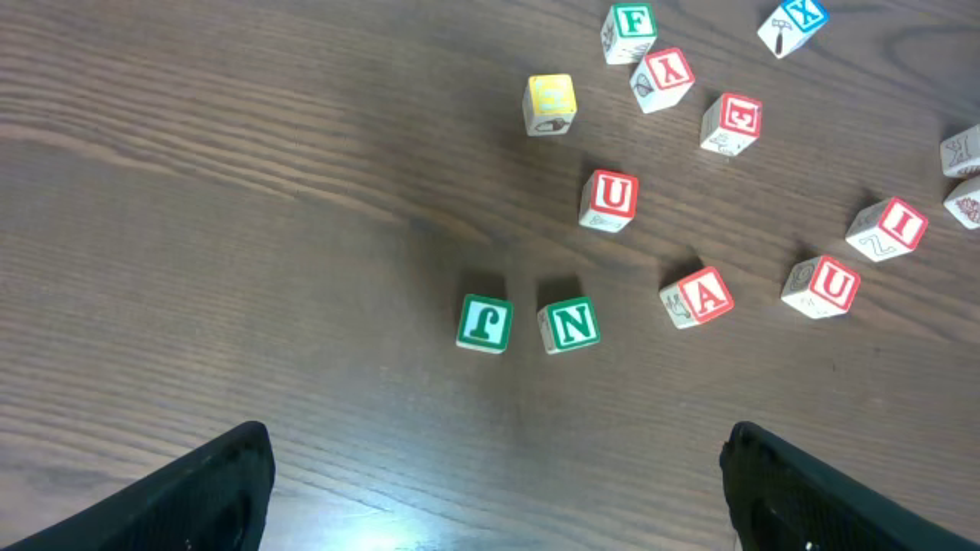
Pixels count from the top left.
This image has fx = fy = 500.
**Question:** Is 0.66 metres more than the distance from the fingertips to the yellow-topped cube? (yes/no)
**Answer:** yes

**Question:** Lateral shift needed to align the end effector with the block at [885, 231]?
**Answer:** right 0.274 metres

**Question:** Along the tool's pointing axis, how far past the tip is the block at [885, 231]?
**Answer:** 0.252 metres

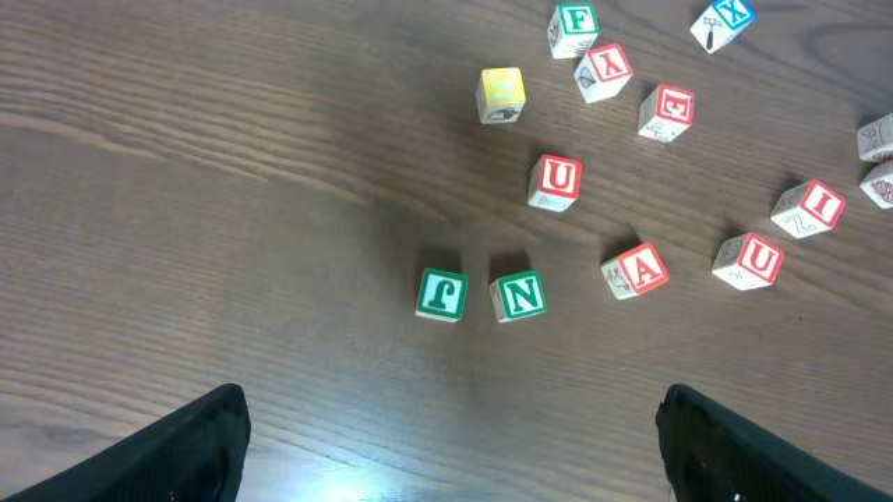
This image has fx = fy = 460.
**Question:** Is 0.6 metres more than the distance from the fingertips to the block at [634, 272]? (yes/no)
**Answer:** yes

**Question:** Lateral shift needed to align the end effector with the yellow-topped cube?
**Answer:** right 0.039 metres

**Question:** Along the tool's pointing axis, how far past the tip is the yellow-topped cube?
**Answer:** 0.293 metres

